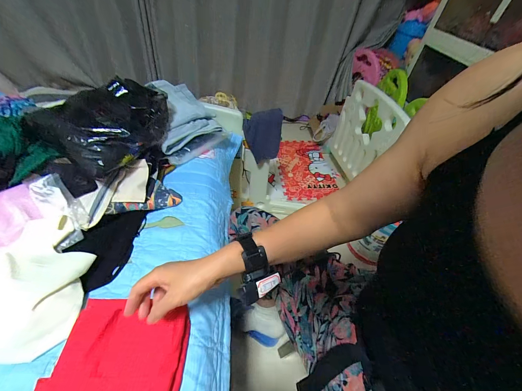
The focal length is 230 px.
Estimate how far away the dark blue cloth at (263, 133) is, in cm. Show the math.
Edge pixels: (263, 110), (263, 162)
True size: about 21.0 cm
Apparent size = 162 - 110 = 52 px
Distance from the camera = focal length * true size / apparent size = 230 * 21.0 / 52 = 92.9 cm
